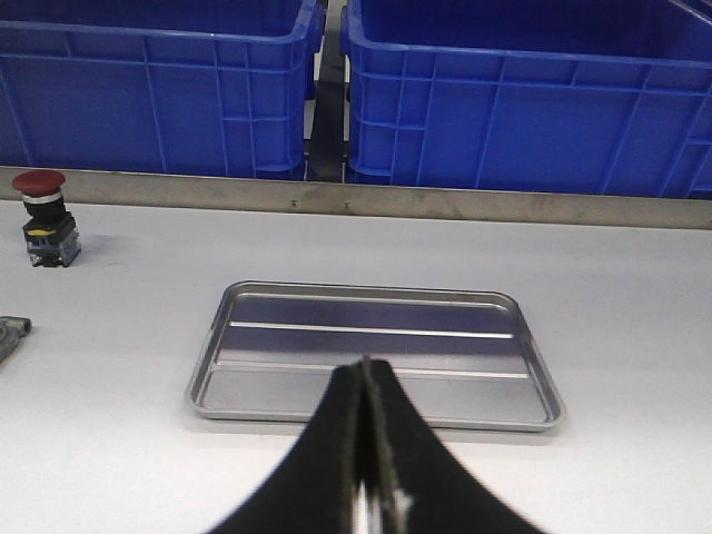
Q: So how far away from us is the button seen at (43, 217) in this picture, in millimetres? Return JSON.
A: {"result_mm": 457}
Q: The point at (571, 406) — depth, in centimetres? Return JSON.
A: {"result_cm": 36.5}
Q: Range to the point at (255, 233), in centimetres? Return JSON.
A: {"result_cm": 55.0}
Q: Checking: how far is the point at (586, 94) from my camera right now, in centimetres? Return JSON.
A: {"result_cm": 52.6}
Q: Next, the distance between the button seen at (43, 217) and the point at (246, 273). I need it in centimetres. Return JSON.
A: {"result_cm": 17.0}
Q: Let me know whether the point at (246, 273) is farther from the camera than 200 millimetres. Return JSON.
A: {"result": true}
